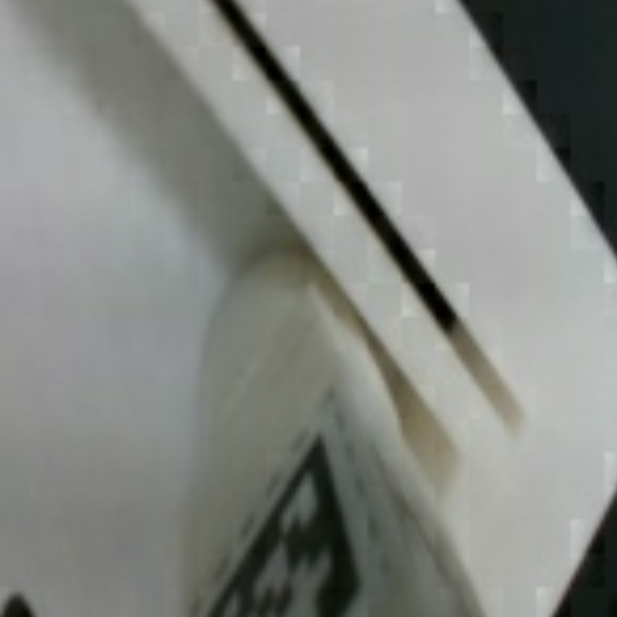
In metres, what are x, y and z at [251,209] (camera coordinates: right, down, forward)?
(-0.011, -0.011, 0.127)

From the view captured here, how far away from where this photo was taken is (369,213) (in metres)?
0.106

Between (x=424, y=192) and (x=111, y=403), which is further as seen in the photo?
(x=111, y=403)

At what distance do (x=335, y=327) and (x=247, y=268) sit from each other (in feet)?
0.104

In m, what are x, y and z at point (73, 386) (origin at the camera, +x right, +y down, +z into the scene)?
(-0.045, 0.009, 0.127)

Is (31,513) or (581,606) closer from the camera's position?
(31,513)

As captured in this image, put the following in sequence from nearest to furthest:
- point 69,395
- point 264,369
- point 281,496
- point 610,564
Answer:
point 281,496
point 264,369
point 69,395
point 610,564

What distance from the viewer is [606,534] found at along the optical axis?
0.517ft

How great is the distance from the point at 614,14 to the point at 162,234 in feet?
0.302

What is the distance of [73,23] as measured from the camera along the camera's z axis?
0.116 metres

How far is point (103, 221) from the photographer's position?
4.83 inches

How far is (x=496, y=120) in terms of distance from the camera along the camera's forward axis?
0.103 meters

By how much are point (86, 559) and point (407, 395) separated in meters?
0.068

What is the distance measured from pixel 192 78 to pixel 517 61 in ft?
0.229

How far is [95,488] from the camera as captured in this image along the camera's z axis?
13.2 centimetres

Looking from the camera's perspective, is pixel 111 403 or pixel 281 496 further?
pixel 111 403

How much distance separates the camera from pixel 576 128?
139 mm

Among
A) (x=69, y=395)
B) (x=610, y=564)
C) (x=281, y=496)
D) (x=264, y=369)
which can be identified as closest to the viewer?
(x=281, y=496)

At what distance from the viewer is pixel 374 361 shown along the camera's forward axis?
111 mm

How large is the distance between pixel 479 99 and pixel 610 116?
0.169 feet

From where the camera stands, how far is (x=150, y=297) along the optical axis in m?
0.127

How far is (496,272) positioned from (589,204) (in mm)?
45

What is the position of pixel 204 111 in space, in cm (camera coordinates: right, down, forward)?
(-1.9, -2.0, 12.2)
